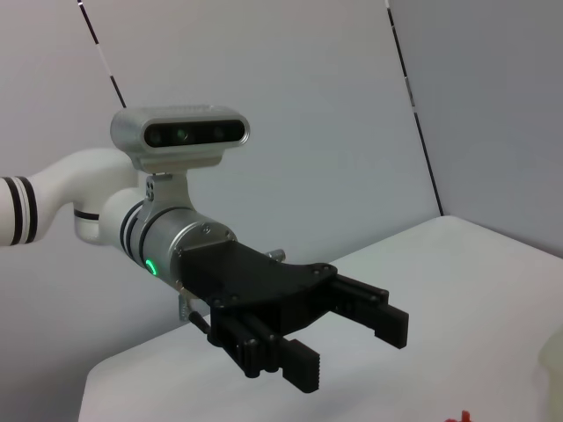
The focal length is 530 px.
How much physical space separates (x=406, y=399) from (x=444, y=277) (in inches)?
9.10

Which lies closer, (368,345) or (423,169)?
(368,345)

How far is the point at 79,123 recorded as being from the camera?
697 mm

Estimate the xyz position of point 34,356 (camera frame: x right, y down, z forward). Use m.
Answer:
(-0.360, 0.206, 0.767)

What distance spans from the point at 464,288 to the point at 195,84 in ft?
1.417

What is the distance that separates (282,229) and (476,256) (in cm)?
28.2

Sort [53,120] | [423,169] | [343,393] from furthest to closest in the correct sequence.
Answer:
[423,169] → [53,120] → [343,393]

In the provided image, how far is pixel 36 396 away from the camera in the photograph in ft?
2.573

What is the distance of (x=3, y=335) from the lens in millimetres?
746

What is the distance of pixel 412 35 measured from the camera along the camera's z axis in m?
0.749

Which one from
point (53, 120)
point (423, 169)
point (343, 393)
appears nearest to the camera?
point (343, 393)

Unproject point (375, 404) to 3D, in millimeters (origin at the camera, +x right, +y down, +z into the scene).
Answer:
(80, 177, 492)

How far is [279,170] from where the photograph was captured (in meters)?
0.789

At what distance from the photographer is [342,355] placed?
57.8cm

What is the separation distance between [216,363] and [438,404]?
0.289 m

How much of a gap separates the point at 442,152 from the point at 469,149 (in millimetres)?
73

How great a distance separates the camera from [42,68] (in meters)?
0.667

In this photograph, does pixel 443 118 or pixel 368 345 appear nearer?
pixel 368 345

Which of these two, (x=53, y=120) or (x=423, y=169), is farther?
(x=423, y=169)

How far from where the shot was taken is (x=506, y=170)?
684 mm

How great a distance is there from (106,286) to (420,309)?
1.443ft

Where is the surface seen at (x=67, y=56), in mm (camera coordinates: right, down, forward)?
(-275, -194, 671)

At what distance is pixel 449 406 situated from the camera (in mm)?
461
